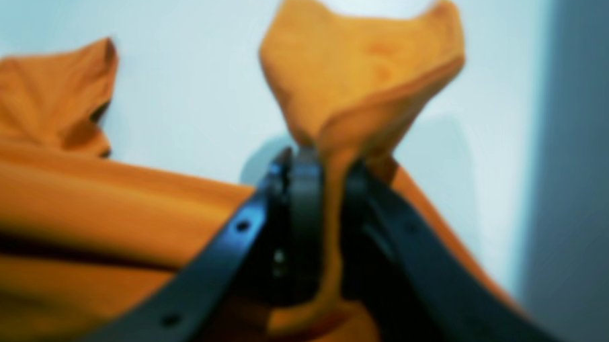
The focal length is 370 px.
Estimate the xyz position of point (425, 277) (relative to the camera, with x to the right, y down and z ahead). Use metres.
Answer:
(0.022, 0.020, 0.065)

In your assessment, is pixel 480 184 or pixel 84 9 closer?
pixel 480 184

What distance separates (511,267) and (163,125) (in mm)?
241

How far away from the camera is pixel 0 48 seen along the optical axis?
369 mm

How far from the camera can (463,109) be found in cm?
21.7

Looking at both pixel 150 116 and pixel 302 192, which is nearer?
pixel 302 192

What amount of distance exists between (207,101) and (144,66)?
0.242 ft

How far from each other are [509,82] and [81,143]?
272 mm

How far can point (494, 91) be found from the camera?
0.711ft

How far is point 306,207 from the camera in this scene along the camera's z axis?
9.3 centimetres

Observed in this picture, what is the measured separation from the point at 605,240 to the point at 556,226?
0.071 ft

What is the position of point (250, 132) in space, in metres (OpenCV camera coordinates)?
(-0.036, -0.025, 0.253)

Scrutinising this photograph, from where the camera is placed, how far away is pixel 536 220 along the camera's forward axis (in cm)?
18.0

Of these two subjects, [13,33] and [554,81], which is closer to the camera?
[554,81]

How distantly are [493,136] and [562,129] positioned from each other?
0.117 ft

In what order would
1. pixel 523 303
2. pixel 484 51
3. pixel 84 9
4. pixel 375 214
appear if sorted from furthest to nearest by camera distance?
pixel 84 9 → pixel 484 51 → pixel 523 303 → pixel 375 214

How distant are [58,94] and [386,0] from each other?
24.2cm

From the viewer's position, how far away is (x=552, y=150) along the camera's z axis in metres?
0.193

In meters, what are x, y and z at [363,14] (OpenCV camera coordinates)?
(0.043, -0.112, 0.270)

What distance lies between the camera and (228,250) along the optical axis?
7.8 cm

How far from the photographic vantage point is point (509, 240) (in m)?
0.179

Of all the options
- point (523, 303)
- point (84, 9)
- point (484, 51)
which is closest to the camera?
point (523, 303)

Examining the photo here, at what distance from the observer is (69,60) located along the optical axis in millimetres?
289
